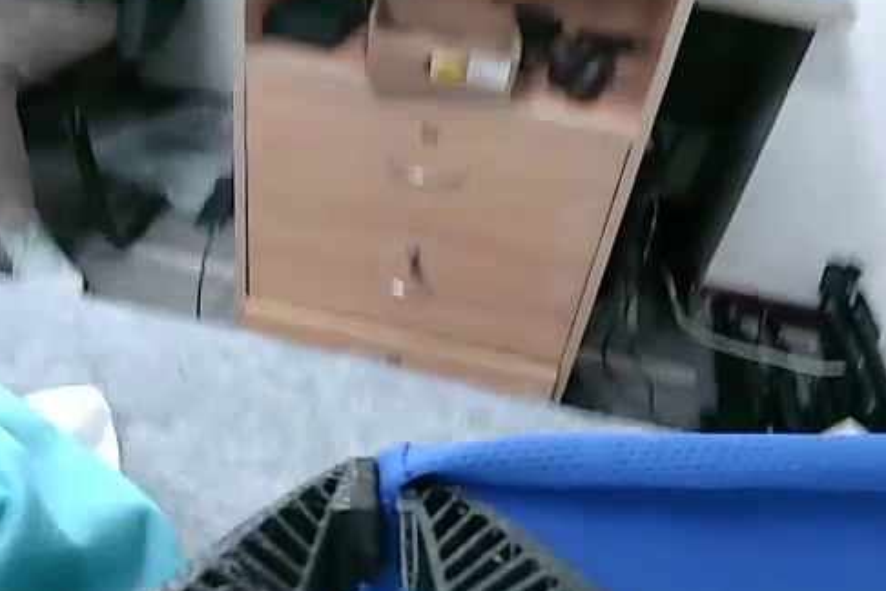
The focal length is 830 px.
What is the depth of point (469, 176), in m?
1.020
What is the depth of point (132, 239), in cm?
160.4
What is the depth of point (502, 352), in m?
1.178
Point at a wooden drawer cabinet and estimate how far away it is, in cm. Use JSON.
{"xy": [438, 190], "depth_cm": 104.2}
